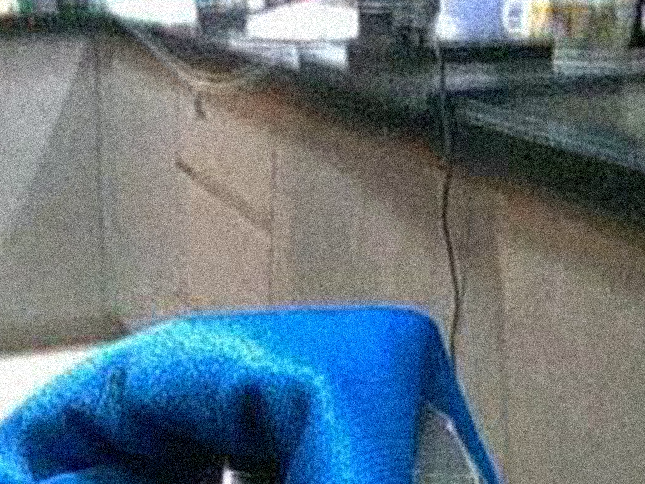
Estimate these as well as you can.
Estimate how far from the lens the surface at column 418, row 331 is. 0.105 meters
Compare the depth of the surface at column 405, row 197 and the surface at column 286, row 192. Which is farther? the surface at column 286, row 192
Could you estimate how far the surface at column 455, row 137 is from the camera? 0.910 meters
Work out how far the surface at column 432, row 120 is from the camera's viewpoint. 0.925 meters
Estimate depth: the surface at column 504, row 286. 0.876 meters
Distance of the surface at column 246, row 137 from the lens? 1.335 meters
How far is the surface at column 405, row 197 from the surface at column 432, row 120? 0.102 meters
